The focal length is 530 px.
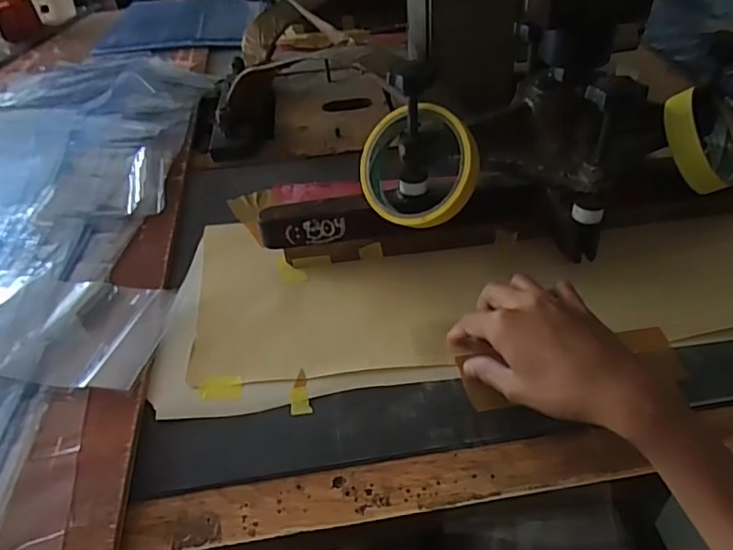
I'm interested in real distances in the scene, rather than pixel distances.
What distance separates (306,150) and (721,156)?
43.2 cm

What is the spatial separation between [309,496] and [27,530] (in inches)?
6.05

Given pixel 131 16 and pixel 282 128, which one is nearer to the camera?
pixel 282 128

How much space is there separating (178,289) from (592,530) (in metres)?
0.40

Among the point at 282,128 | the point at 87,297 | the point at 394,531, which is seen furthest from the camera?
the point at 282,128

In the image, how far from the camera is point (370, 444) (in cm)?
33.7

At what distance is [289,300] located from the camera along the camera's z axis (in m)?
0.44

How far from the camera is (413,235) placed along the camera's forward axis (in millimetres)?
466

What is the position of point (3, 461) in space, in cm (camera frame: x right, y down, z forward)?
(-21.9, 11.3, 33.7)

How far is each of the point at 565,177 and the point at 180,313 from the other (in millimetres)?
311

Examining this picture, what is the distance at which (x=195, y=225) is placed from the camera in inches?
20.93

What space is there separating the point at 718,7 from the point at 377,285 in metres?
1.12

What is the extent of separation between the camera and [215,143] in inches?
25.52

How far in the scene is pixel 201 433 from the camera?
351 millimetres

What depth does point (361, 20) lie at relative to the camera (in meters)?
0.96

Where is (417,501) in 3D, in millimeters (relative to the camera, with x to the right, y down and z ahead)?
(30, 131, 307)

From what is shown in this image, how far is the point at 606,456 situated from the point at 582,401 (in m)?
0.06

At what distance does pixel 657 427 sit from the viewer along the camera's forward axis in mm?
262

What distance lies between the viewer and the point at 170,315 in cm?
43.0

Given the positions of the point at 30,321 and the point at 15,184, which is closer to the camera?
the point at 30,321

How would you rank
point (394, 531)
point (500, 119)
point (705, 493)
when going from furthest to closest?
point (500, 119) > point (394, 531) > point (705, 493)

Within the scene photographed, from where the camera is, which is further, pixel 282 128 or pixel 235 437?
pixel 282 128

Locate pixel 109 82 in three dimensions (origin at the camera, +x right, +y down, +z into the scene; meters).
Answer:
(-0.348, -0.262, 0.747)
